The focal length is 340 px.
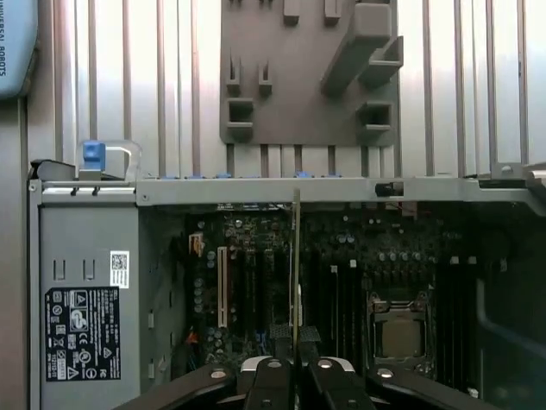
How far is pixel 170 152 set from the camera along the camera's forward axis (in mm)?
399

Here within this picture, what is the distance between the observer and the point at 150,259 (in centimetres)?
26.1

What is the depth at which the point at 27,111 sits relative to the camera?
393 millimetres

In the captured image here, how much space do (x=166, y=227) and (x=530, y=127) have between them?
441mm

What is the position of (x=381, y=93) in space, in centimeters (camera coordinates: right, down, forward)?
(12.8, -13.1, 40.5)

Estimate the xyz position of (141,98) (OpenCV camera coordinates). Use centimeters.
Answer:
(-15.3, -12.4, 39.8)

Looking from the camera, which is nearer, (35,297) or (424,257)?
(35,297)

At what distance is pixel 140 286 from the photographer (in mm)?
236

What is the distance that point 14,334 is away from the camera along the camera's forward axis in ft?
1.25

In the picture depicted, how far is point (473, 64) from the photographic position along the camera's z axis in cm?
41.6

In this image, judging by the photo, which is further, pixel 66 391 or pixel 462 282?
pixel 462 282

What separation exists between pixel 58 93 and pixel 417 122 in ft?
1.39

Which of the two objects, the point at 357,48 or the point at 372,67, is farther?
the point at 372,67

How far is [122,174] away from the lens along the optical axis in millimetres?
395

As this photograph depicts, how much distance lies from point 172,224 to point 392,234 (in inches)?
9.43

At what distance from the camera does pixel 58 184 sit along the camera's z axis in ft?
0.75

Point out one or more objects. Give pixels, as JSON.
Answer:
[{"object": "ram", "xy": [296, 258]}]

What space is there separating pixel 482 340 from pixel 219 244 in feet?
1.03
